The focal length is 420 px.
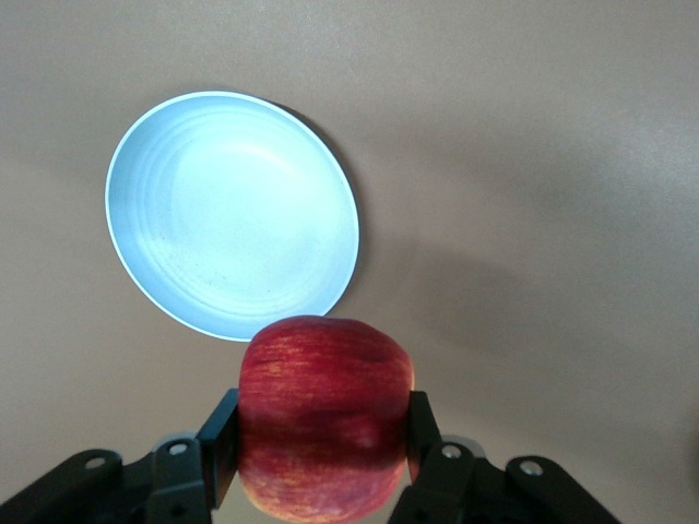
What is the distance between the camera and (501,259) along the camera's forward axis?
33.6 centimetres

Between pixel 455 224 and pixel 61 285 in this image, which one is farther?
pixel 61 285

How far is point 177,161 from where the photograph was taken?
12.89 inches

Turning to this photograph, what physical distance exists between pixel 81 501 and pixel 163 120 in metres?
0.27

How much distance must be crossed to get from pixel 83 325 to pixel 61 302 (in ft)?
0.10

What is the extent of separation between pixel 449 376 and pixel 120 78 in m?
0.36

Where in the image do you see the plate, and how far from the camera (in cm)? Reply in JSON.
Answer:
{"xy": [230, 241], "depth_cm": 35.0}

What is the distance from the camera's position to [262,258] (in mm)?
352

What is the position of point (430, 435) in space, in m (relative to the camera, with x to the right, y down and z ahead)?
(0.023, 0.050, 0.126)

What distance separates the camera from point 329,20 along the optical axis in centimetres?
28.4

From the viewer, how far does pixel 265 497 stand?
0.13 m

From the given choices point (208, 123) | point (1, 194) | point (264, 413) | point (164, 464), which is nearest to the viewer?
point (164, 464)

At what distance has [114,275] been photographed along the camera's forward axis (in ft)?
1.25

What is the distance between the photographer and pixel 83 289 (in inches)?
15.46

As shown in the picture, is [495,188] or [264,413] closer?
[264,413]

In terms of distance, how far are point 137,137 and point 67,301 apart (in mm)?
196

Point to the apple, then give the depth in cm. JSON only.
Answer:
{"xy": [323, 416], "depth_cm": 12.9}

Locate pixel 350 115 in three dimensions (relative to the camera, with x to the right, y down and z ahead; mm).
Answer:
(-2, -110, 306)

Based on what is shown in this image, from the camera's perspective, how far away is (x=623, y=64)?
275 millimetres
